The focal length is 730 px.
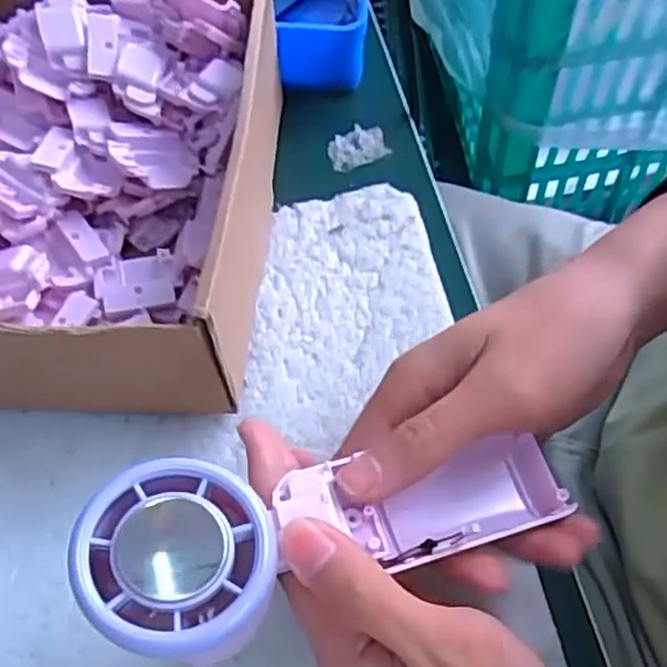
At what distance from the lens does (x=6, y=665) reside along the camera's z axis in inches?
11.05

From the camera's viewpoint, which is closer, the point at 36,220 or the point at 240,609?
the point at 240,609

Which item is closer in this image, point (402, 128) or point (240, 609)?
point (240, 609)

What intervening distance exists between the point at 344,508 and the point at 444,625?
52mm

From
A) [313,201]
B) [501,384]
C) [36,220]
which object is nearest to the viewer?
[501,384]

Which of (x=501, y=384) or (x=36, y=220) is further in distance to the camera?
(x=36, y=220)

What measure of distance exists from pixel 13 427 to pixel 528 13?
16.67 inches

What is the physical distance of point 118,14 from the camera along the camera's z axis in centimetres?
37.9

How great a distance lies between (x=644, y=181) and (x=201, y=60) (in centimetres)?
50.6

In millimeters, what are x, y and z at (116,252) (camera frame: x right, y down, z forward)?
(-98, -32, 364)

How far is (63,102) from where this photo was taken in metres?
0.363

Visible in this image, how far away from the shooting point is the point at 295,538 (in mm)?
215

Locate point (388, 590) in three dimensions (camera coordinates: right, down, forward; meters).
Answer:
(0.017, 0.078, 0.208)

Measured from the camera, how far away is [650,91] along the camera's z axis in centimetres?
58.8

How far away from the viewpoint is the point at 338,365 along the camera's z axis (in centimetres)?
34.0

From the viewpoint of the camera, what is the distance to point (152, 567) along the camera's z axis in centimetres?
19.6

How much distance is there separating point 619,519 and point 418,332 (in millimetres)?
196

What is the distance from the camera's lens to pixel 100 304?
336mm

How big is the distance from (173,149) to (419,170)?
122 mm

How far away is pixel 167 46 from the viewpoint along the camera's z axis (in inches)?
14.84

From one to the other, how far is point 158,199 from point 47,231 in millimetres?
50

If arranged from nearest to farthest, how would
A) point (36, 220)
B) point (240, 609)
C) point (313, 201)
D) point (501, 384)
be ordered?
point (240, 609), point (501, 384), point (36, 220), point (313, 201)

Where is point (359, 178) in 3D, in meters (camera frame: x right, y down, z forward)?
(0.016, -0.073, 0.399)
